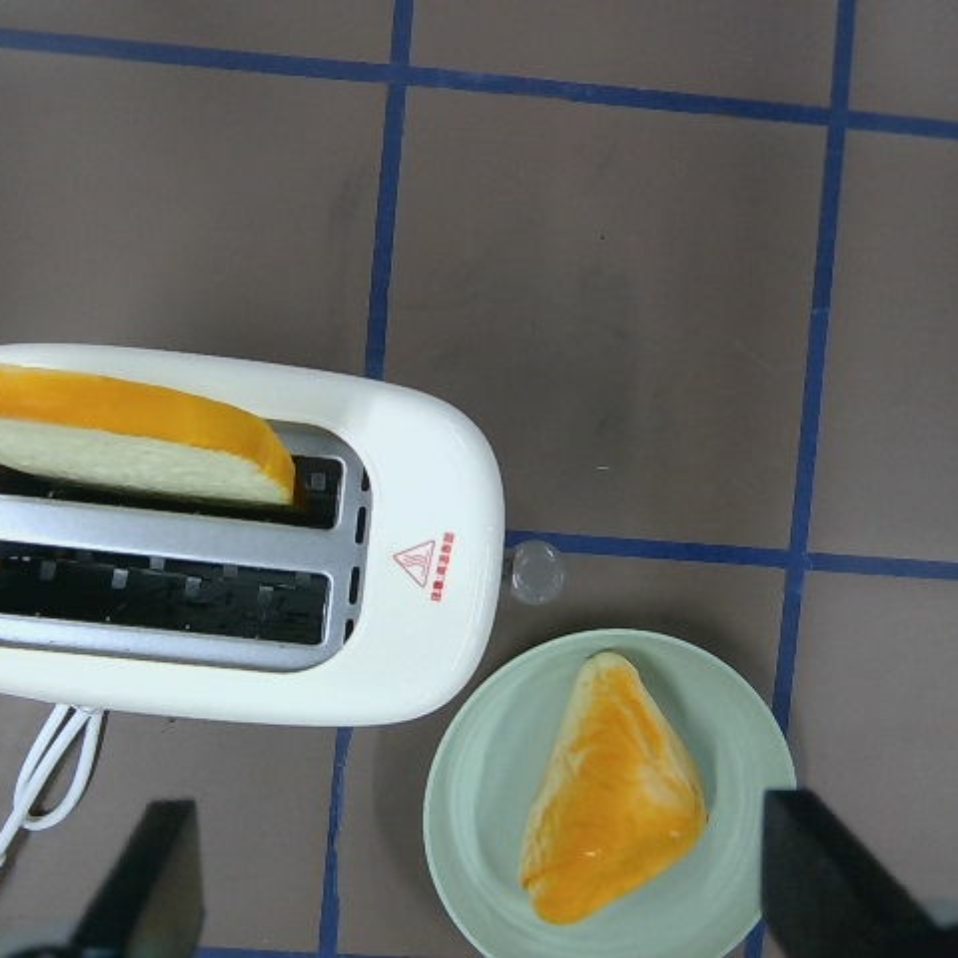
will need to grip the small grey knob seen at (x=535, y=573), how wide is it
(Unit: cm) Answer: around 2.3 centimeters
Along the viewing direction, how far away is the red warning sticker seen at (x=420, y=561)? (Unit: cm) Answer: around 33.3 centimeters
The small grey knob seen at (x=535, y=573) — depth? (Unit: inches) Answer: around 14.0 inches
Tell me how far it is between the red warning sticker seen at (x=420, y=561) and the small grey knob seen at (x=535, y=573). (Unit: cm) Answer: around 5.0 centimeters
